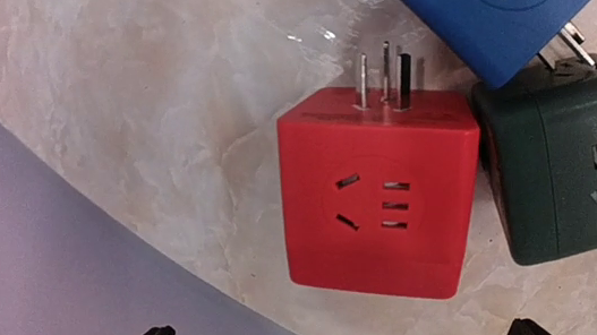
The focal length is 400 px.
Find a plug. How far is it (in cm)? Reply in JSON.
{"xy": [377, 202], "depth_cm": 11.6}
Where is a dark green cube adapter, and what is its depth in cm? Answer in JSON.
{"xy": [574, 146], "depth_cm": 10.0}
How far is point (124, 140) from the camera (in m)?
0.204
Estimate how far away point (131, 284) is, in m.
0.244
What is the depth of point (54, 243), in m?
0.231
